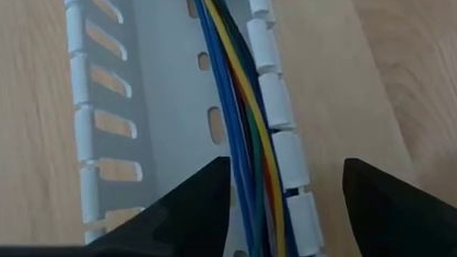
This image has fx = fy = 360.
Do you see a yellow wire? Yes, there is one.
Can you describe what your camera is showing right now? A slotted, pale grey cable channel with several coloured wires running along it lies on a wooden surface, with my dark gripper fingers at the bottom of the view.
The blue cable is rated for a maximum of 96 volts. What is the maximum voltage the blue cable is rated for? 96 volts.
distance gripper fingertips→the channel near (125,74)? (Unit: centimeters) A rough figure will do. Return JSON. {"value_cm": 7}
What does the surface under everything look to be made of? It looks like wood.
